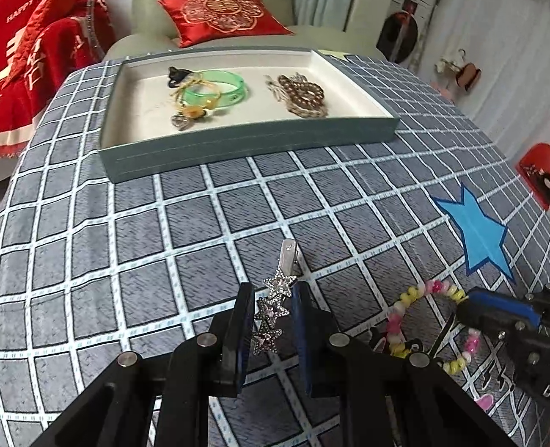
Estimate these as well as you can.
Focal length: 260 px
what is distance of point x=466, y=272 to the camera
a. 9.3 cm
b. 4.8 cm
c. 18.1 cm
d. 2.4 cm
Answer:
c
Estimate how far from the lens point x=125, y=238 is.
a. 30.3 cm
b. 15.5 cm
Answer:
b
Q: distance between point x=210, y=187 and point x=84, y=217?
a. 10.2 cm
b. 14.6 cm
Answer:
a
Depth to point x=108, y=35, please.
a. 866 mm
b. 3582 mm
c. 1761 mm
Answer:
a
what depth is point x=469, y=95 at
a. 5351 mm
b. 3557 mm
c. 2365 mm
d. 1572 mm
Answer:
d
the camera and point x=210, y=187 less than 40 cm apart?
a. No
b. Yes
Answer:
b
